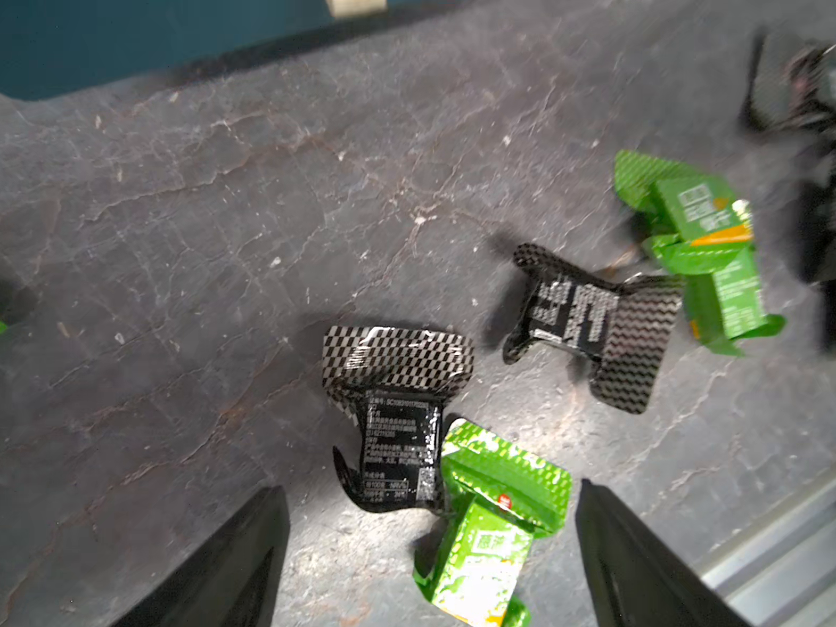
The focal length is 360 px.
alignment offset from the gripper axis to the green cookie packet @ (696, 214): Right: 13.2 cm, up: 4.8 cm.
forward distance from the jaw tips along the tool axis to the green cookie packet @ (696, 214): 11.2 cm.
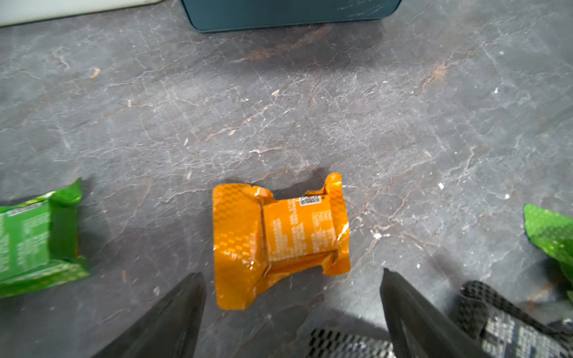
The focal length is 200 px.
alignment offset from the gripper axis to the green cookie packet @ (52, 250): Left: 12.6 cm, up: 0.6 cm.
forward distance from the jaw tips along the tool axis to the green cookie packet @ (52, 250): 1.5 cm.
